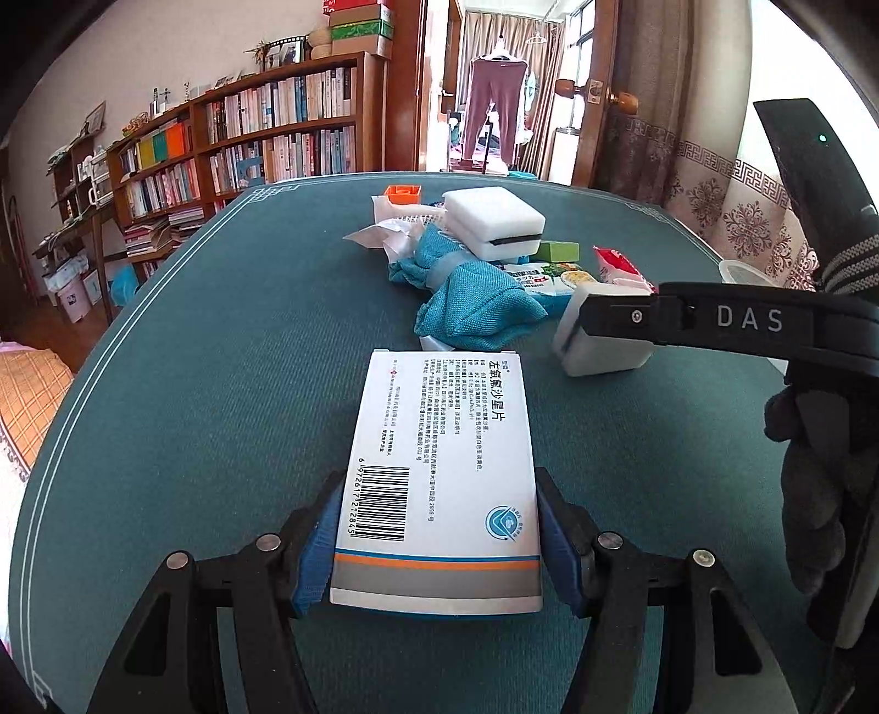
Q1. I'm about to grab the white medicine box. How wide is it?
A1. 6.3cm wide.

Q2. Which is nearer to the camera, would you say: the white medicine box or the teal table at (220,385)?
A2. The white medicine box is closest.

